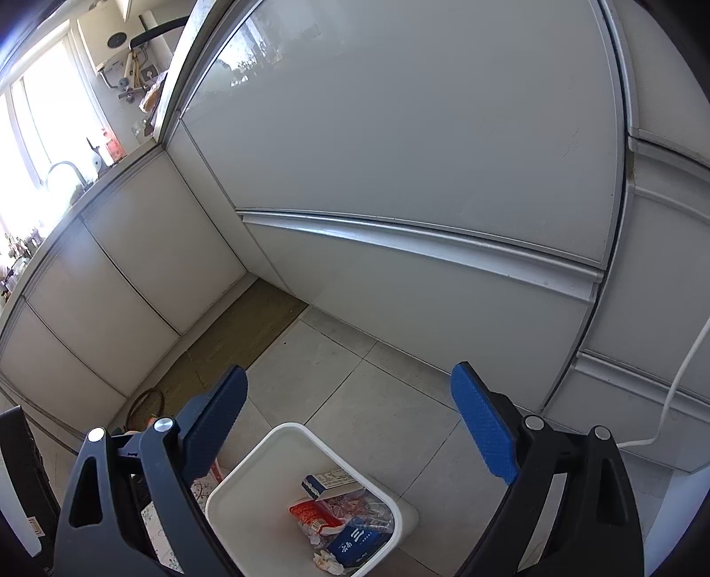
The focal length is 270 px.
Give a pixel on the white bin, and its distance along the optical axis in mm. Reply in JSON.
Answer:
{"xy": [289, 433], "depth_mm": 330}

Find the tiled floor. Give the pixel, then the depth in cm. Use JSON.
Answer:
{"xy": [355, 391], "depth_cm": 63.0}

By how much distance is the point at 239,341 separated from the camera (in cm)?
92.7

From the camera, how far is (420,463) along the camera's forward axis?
454mm

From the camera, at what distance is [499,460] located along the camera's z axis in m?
0.062

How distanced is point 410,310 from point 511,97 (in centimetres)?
32.6

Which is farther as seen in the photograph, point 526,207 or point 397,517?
point 397,517

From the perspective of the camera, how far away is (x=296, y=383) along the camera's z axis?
0.711 meters

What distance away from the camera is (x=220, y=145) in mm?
428

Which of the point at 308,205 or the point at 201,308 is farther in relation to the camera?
the point at 201,308

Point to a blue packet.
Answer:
[355,542]

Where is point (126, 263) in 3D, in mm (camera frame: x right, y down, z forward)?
(-799, -107, 736)

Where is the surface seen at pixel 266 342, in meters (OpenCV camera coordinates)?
(-0.278, 0.163, 0.871)

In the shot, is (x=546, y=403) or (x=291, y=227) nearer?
(x=546, y=403)

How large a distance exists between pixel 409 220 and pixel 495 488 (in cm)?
49.0

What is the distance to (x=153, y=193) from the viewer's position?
0.741 metres

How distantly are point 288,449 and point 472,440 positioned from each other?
352 millimetres

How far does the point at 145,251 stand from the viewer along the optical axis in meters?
0.779

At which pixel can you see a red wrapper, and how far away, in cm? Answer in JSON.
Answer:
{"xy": [311, 515], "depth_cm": 35.0}

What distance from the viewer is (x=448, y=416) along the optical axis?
0.501 m

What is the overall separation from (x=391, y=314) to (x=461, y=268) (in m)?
0.213
